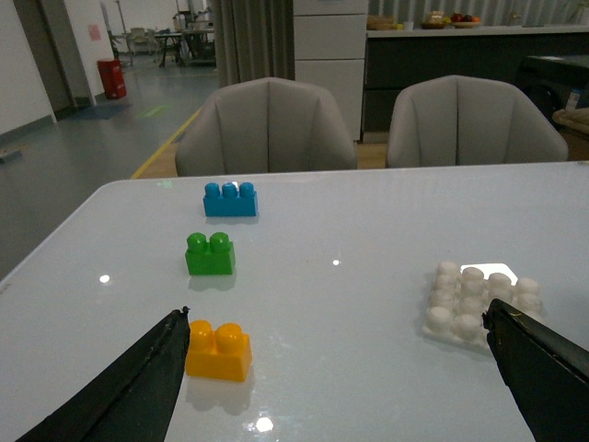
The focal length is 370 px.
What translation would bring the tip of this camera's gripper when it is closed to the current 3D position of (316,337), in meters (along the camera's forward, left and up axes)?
(0.333, -0.017, -0.110)

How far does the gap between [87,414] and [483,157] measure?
112.8 centimetres

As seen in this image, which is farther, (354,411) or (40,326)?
(40,326)

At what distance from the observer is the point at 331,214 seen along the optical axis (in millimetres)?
701

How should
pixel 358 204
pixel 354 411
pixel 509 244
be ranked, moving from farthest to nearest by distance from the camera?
pixel 358 204 → pixel 509 244 → pixel 354 411

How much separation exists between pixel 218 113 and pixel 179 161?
180mm

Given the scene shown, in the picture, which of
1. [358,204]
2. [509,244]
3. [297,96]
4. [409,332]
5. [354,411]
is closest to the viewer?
[354,411]

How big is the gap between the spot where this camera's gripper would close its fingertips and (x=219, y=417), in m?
0.307

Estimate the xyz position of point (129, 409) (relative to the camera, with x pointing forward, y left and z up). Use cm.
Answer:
(7.1, 3.2, -3.5)

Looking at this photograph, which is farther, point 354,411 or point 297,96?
point 297,96

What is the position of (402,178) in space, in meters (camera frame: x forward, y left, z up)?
(0.843, -0.248, 0.111)

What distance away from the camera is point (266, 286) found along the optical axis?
1.703ft

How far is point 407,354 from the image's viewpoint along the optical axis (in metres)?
0.408

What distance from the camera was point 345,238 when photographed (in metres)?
0.624

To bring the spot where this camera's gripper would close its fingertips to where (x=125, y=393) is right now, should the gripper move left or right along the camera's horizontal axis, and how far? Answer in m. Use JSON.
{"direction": "left", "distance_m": 0.041}

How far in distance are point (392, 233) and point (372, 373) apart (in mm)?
298

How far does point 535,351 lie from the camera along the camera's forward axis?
0.081 meters

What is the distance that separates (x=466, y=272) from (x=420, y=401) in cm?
19.9

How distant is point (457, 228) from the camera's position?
639 millimetres

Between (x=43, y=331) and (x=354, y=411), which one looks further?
(x=43, y=331)

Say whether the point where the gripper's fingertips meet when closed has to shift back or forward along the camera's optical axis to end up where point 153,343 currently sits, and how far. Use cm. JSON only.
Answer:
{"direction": "back", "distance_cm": 1.8}

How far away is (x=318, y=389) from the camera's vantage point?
0.373 metres

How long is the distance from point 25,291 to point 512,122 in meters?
1.140

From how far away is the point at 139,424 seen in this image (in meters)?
0.074

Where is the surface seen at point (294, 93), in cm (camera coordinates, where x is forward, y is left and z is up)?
(103.2, -0.2, 37.4)

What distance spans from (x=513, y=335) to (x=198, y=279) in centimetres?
49.2

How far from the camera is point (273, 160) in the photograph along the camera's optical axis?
108.5 cm
